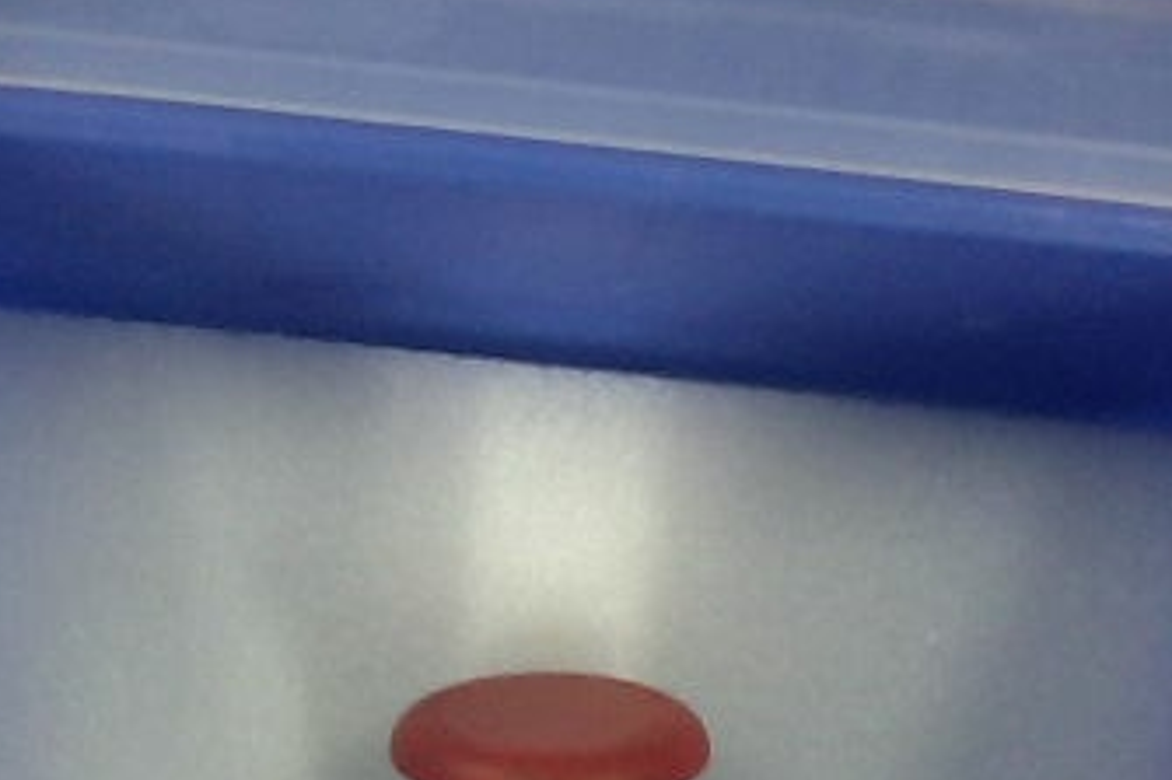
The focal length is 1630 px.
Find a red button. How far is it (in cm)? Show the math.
Position in the image: (554, 760)
Opposite edges: (393, 757), (708, 757)
Size in the image = 708 - 393 = 315 px
True size: about 3.8 cm
Distance = focal length * true size / size in the image = 1630 * 3.8 / 315 = 19.7 cm
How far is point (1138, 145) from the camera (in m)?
0.173
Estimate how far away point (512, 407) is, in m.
0.210
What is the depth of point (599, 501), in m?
0.212
